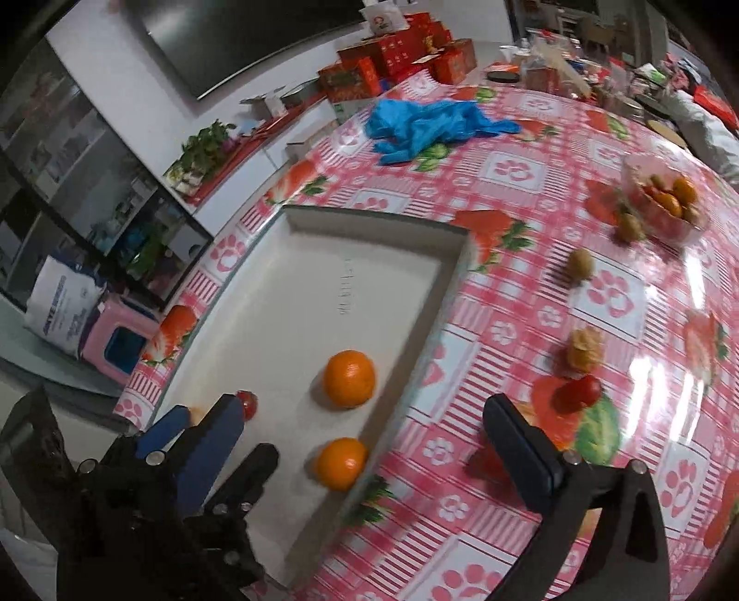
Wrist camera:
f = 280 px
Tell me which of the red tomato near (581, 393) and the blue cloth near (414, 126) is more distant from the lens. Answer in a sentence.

Looking at the red tomato near (581, 393) and the blue cloth near (414, 126), the one further back is the blue cloth.

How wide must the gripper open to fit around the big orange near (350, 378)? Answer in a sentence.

The span of the big orange near (350, 378) from edge to edge is 34 mm.

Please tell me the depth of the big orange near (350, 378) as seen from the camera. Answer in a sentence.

By my estimate, the big orange near (350, 378) is 173 mm from the camera.

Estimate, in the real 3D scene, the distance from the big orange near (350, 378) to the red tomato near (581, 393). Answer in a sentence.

The distance separating the big orange near (350, 378) and the red tomato near (581, 393) is roughly 149 mm.

